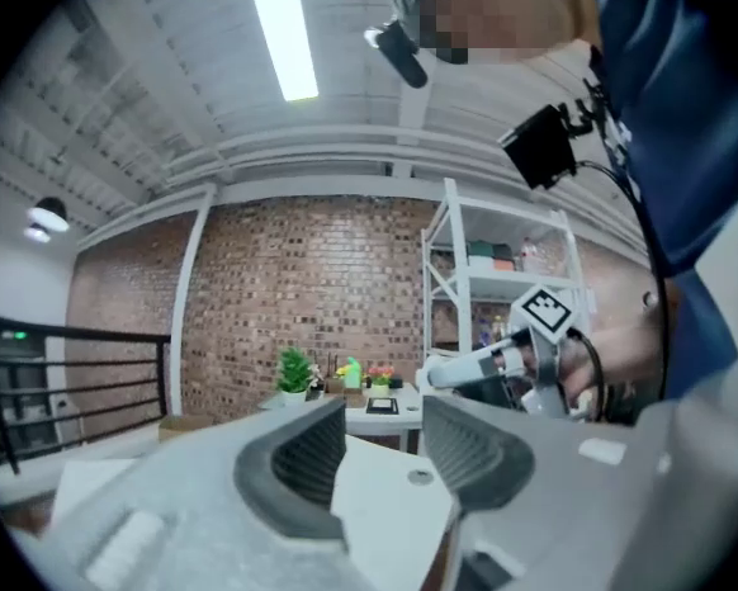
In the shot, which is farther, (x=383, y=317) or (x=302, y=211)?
(x=302, y=211)

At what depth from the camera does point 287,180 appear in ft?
5.26

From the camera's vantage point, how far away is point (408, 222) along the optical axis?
1.55m

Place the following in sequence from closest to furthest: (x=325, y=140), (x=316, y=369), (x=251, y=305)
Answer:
(x=316, y=369)
(x=251, y=305)
(x=325, y=140)

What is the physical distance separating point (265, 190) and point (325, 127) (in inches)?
32.96

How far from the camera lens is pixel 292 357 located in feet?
2.32

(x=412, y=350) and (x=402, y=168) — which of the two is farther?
(x=402, y=168)

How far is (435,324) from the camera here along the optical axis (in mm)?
1340

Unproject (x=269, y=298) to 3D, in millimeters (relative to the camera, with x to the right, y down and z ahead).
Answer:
(-773, 22, 1391)

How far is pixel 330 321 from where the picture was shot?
1.37 meters

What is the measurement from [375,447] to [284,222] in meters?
1.68

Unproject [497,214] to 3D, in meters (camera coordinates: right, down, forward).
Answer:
(0.752, -0.480, 0.947)

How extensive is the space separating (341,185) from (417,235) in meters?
0.83

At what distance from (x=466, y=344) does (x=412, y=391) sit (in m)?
0.53

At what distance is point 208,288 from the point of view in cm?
139.3

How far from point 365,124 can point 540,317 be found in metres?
1.59

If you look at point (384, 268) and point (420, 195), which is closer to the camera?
point (384, 268)

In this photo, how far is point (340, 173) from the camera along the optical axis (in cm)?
176.9

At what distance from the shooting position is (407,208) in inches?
62.16

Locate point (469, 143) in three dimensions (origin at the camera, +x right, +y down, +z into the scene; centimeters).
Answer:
(74.5, -114.9, 111.2)

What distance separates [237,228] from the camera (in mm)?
1507

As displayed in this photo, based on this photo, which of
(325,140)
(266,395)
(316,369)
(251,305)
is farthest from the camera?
(325,140)

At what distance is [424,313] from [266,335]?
3.928 feet
